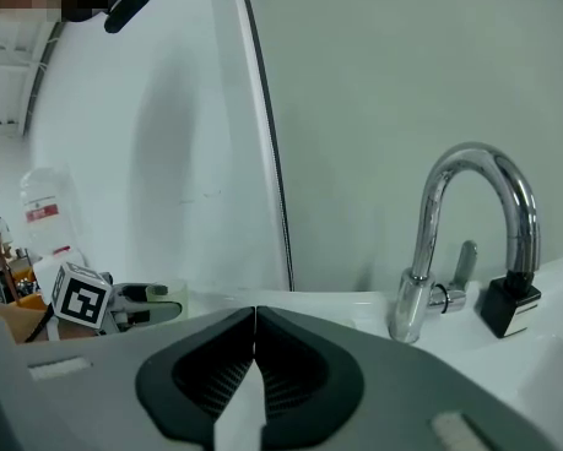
Input: Which has the larger depth value, the spot at pixel (x=174, y=319) or the spot at pixel (x=309, y=142)?
Output: the spot at pixel (x=309, y=142)
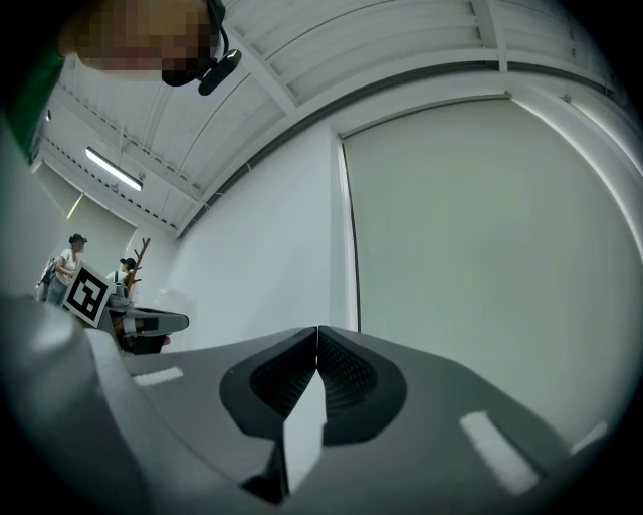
Input: Which has the larger depth value, the spot at pixel (x=421, y=325) or the spot at pixel (x=177, y=262)?
Output: the spot at pixel (x=177, y=262)
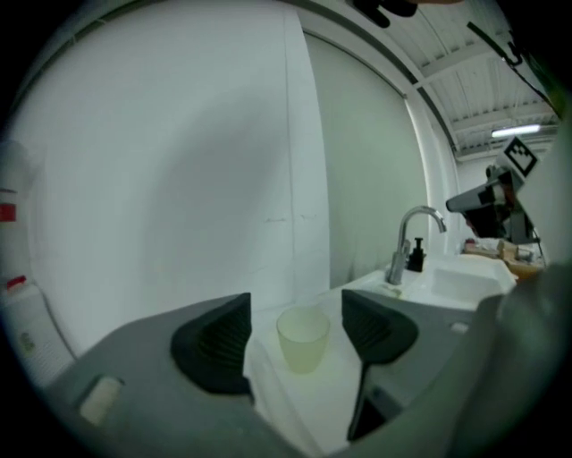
Input: Which has the larger depth value, the spot at pixel (x=382, y=203) or the spot at pixel (x=230, y=288)?
Output: the spot at pixel (x=382, y=203)
